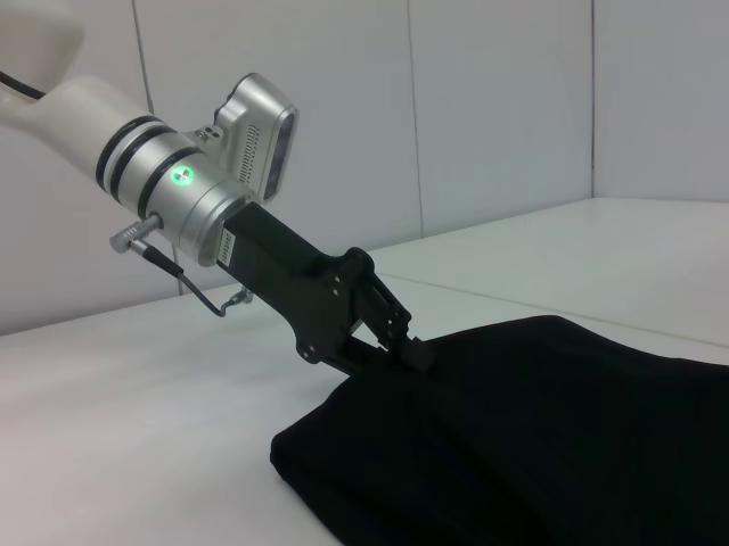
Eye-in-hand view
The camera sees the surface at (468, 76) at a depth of 106 centimeters.
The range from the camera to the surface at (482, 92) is 108 centimeters.
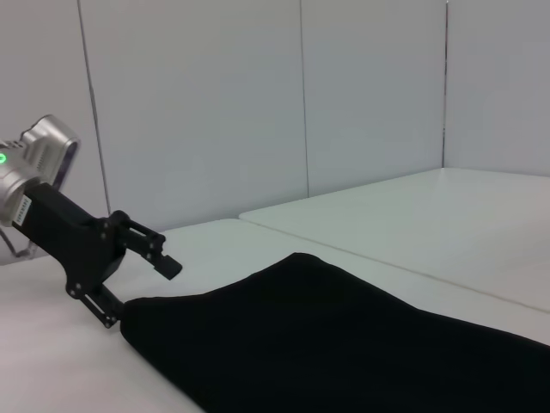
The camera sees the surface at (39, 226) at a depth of 48 centimeters.
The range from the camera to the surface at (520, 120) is 107 centimeters.
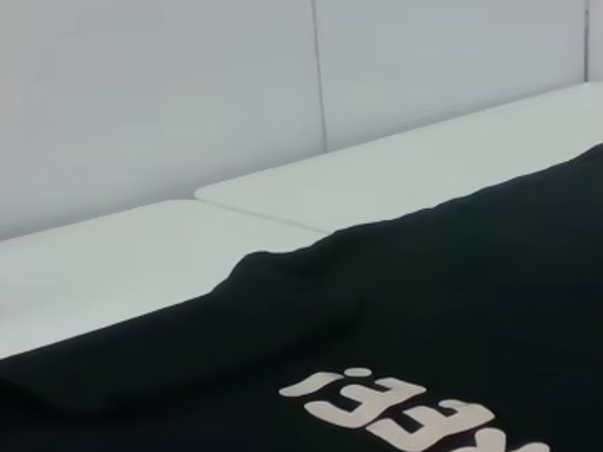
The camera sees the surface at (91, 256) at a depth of 77 centimeters.
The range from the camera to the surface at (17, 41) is 83 centimeters.
